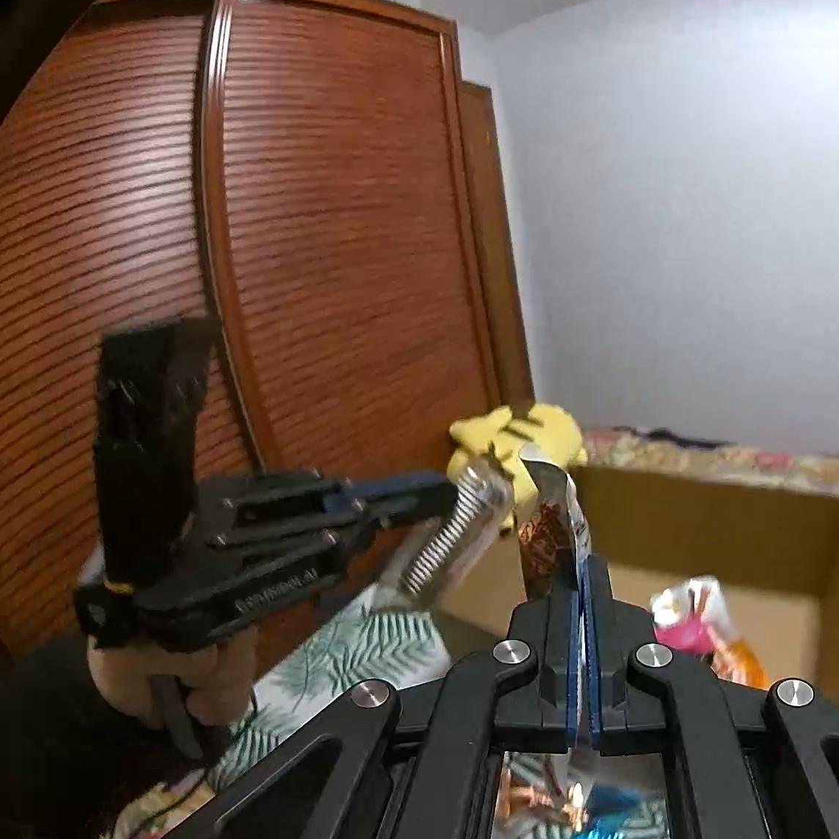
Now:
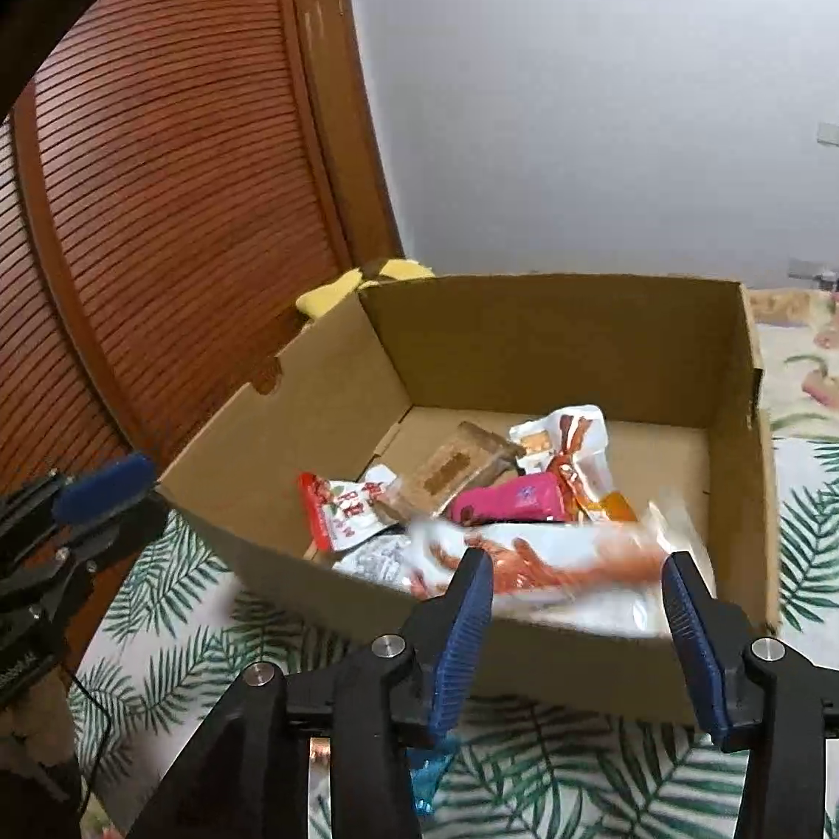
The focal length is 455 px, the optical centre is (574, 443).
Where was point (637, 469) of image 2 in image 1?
[770, 624]
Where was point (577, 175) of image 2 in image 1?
[700, 332]
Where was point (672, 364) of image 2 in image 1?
[803, 550]
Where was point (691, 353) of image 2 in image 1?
[817, 543]
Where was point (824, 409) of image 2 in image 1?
out of view
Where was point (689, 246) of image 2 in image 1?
[798, 407]
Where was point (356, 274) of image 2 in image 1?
[506, 411]
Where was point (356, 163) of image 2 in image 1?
[497, 294]
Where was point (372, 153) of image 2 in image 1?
[511, 287]
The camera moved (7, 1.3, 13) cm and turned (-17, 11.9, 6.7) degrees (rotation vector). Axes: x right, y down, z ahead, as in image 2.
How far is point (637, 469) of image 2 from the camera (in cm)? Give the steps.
Same point in image 1: (770, 624)
Lens distortion: too large to triangulate
Estimated depth ≈ 32.1 cm
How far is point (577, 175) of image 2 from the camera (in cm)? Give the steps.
Same point in image 1: (700, 332)
Lens distortion: too large to triangulate
Estimated depth ≈ 163.1 cm
